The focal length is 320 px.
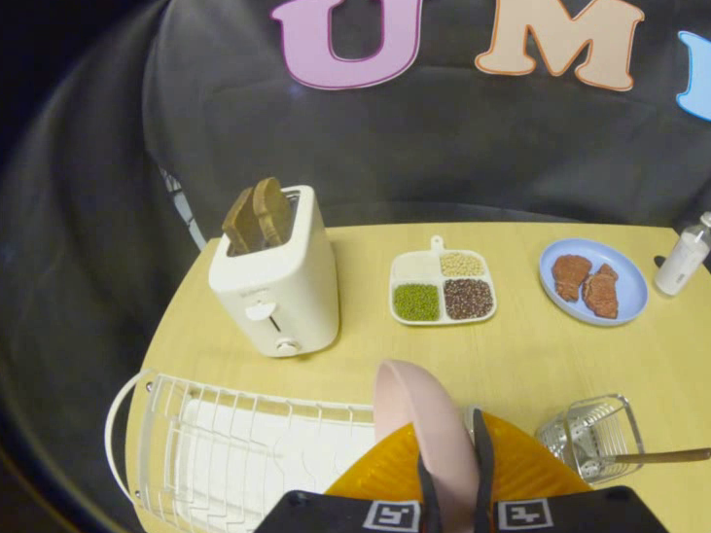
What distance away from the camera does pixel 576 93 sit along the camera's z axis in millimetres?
437

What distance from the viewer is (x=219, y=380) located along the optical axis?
428 millimetres

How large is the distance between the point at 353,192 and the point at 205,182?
0.394 metres

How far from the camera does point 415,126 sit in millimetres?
596

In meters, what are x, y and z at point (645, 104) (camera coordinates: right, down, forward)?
(0.549, -0.436, 0.376)

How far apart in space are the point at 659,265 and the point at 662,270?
0.098 metres

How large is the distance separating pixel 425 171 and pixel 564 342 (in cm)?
49.9

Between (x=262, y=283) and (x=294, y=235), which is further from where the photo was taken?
(x=294, y=235)

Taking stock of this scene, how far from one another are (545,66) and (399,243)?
506 millimetres

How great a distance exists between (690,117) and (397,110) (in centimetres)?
66.7

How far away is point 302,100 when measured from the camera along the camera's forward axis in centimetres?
58.8

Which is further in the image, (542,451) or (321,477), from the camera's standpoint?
(321,477)

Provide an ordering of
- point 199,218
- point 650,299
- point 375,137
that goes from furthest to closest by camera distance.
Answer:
point 199,218
point 375,137
point 650,299

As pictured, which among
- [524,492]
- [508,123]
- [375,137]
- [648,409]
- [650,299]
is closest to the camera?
[524,492]

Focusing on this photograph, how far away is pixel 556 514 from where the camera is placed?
4.3 cm

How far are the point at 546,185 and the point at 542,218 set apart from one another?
0.102 m

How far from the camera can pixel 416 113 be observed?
0.574 m

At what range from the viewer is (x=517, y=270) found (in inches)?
18.78

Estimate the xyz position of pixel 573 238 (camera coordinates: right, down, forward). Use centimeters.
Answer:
(38.7, -6.8, 47.8)

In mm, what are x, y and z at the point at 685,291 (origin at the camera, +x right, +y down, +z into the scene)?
(594, 38, 349)

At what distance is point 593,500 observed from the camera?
4.2 cm

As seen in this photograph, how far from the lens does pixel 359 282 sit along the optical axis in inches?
20.73

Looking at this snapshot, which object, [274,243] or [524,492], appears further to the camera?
[274,243]
